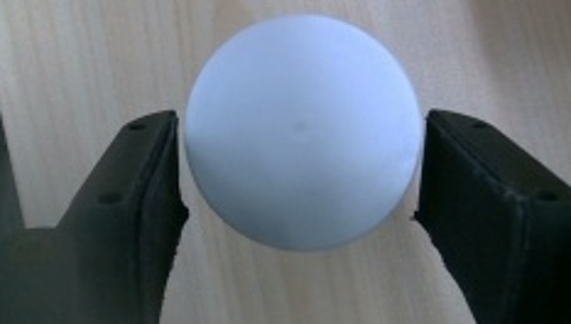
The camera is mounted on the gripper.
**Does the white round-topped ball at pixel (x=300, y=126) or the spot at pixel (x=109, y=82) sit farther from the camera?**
The farther one is the spot at pixel (x=109, y=82).

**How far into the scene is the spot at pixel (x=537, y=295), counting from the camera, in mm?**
Around 73 mm.

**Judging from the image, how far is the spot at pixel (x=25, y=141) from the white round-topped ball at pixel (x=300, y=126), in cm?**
My estimate is 10.4 cm.

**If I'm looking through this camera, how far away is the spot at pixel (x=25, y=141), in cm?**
The spot at pixel (x=25, y=141) sits about 15.1 cm away.

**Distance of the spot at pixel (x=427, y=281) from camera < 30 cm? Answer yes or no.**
yes

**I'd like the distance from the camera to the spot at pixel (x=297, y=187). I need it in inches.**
The depth is 3.2 in.

